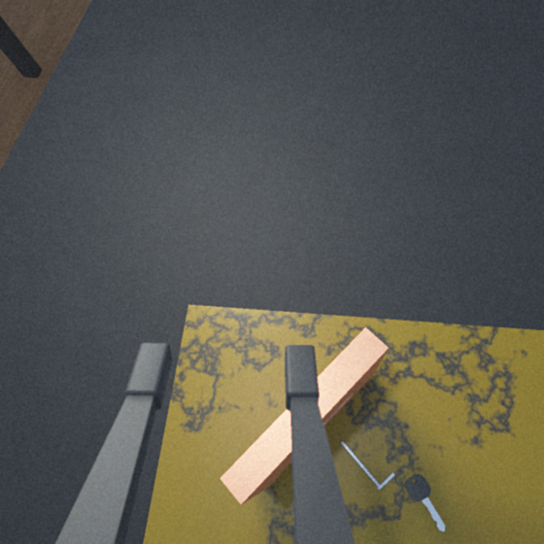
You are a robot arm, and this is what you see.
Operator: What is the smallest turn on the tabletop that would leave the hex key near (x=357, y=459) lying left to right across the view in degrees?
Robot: 50
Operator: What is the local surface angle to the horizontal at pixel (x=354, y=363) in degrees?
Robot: 0
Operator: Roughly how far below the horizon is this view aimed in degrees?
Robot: 67
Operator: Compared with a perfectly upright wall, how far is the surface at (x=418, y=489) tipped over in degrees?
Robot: 89
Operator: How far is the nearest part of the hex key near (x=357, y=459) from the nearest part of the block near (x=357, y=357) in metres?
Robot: 0.023
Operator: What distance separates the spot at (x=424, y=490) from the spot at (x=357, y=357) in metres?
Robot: 0.189
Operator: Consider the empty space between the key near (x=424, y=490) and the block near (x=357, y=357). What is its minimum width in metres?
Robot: 0.093
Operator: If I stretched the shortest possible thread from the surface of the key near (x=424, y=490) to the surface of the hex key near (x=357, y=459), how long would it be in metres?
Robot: 0.011
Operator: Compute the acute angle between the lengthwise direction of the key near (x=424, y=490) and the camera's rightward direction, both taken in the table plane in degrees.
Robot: 62
